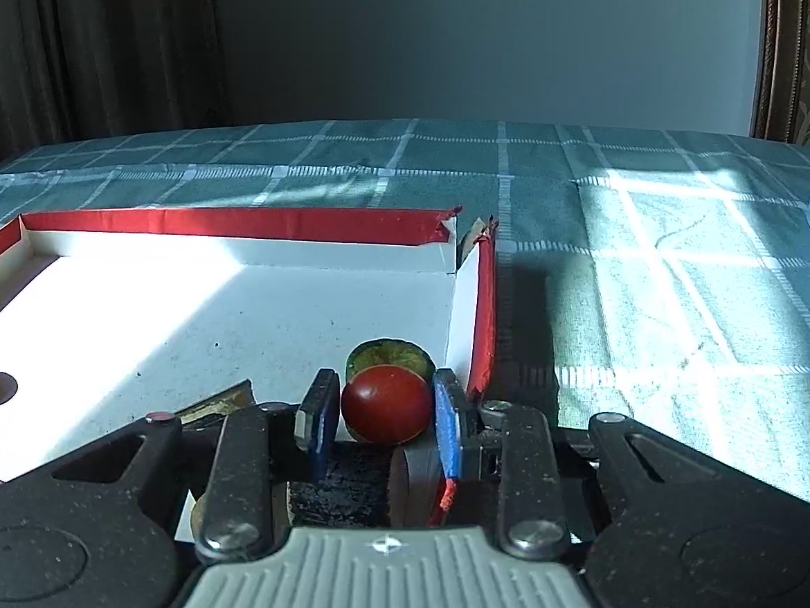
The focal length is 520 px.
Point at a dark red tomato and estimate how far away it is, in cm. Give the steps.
Pixel: (384, 401)
Edge pixels: (387, 365), (387, 444)
Apparent size = 444 − 365 = 79 px
True size ≈ 2.1 cm
Depth = focal length × true size ÷ apparent size = 520 × 2.1 ÷ 79 = 13.8 cm
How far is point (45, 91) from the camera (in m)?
0.795
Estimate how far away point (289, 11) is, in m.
1.101
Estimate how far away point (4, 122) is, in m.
0.737
